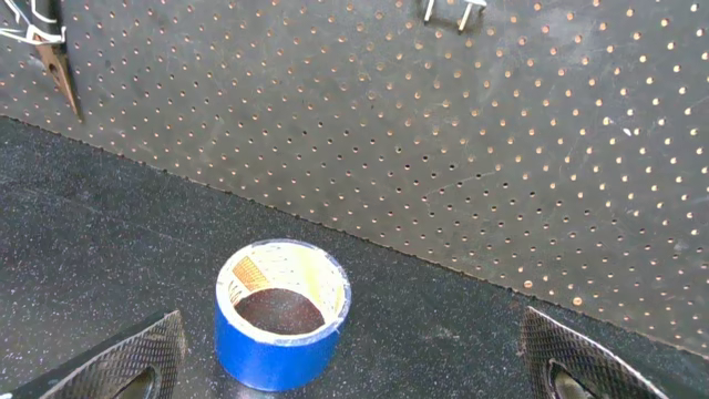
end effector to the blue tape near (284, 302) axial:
14cm
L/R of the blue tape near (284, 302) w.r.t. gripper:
Left
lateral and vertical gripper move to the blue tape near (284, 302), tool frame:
6cm left and 13cm down
